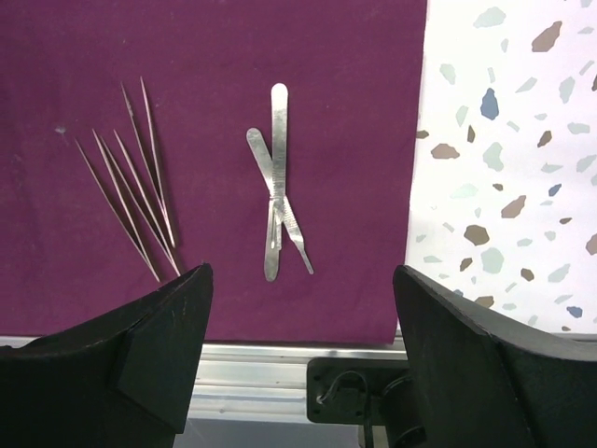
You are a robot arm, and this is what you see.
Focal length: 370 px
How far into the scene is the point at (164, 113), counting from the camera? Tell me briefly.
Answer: Seen from the camera, the point at (164, 113) lies at a depth of 27.0 cm.
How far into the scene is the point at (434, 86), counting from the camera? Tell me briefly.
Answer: Seen from the camera, the point at (434, 86) lies at a depth of 25.7 cm.
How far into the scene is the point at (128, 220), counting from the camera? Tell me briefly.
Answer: Seen from the camera, the point at (128, 220) lies at a depth of 30.0 cm.
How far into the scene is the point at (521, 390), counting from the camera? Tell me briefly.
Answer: Seen from the camera, the point at (521, 390) lies at a depth of 6.2 cm.
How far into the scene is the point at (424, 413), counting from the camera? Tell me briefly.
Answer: Seen from the camera, the point at (424, 413) lies at a depth of 11.1 cm.
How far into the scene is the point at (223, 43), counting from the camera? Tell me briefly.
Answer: Seen from the camera, the point at (223, 43) lies at a depth of 25.2 cm.
